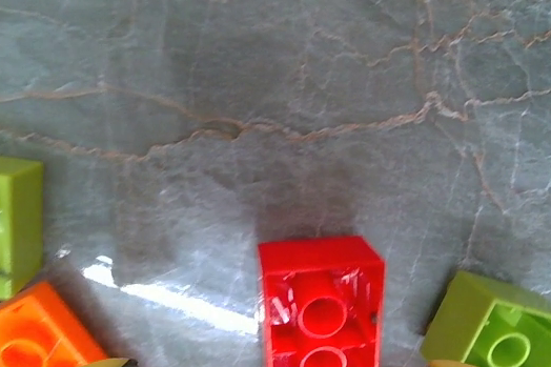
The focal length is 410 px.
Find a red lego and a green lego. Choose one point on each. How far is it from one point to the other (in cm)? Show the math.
Red lego: pixel (322, 283), depth ≈ 10.9 cm
Green lego: pixel (494, 325), depth ≈ 12.0 cm
Offset in the image plane ≈ 5.4 cm
Depth offset = 12.0 − 10.9 = 1.1 cm
Straight-line distance = √(offset in the image plane² + depth offset²) = √(5.4² + 1.1²) = 5.5 cm
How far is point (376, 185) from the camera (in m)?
0.123
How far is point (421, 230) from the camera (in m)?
0.129
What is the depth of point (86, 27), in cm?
10.1
